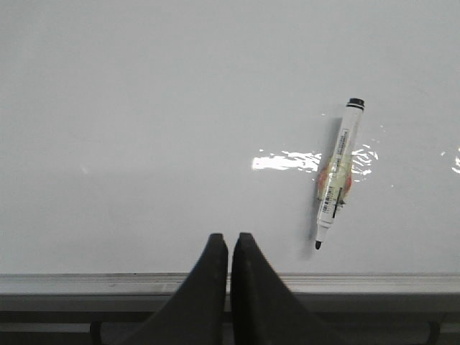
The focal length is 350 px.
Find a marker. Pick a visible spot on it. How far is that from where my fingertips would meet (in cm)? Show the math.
Where the fingertips would meet: pixel (229, 259), depth ≈ 11.6 cm
Marker: pixel (334, 183), depth ≈ 31.3 cm
Ahead = object depth − fingertip depth = 31.3 − 11.6 = 19.7 cm
Right of the fingertips ≈ 9.2 cm
Down from the fingertips ≈ -1.1 cm
Total distance = √(ahead² + right² + down²) = √(19.7² + 9.2² + (-1.1)²) = 21.8 cm
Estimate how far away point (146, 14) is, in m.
0.345
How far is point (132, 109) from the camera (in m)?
0.339
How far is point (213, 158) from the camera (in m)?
0.336
